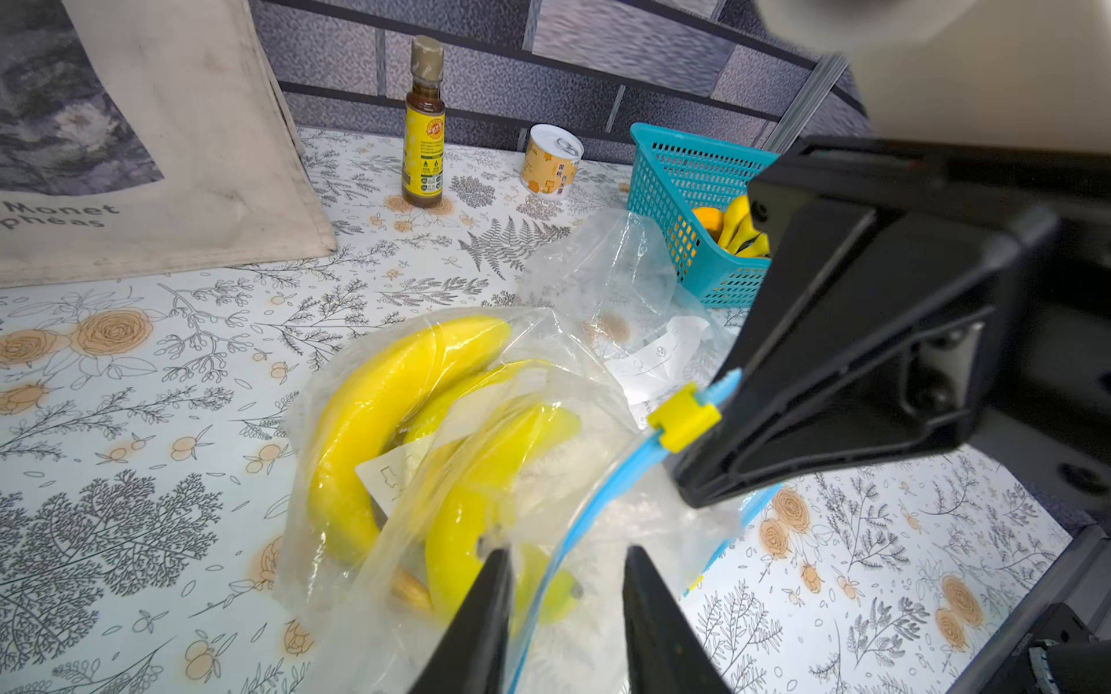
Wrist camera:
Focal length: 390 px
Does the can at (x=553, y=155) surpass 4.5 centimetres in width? yes
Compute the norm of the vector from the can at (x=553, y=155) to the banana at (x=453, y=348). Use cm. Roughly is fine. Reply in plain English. Straight line: 36 centimetres.
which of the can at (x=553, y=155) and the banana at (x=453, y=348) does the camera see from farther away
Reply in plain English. The can.
